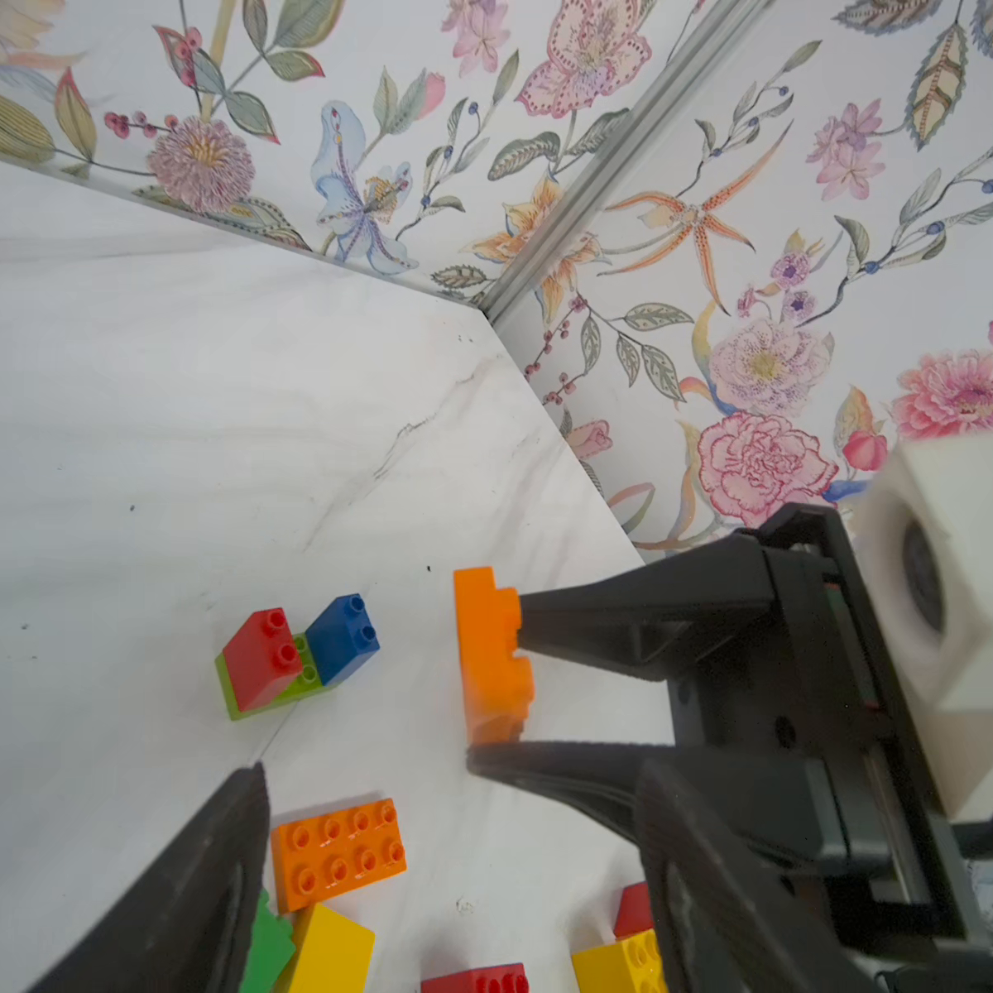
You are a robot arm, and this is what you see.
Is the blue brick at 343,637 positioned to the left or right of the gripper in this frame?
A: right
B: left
B
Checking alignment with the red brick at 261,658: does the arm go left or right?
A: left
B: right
A
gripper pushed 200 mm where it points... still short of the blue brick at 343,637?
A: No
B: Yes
A
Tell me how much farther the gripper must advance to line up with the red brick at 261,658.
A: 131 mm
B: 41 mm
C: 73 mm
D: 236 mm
A
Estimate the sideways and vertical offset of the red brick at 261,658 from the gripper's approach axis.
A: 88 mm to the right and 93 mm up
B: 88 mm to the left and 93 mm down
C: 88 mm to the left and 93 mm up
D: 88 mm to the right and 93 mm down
B
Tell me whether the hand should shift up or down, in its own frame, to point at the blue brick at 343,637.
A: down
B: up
A
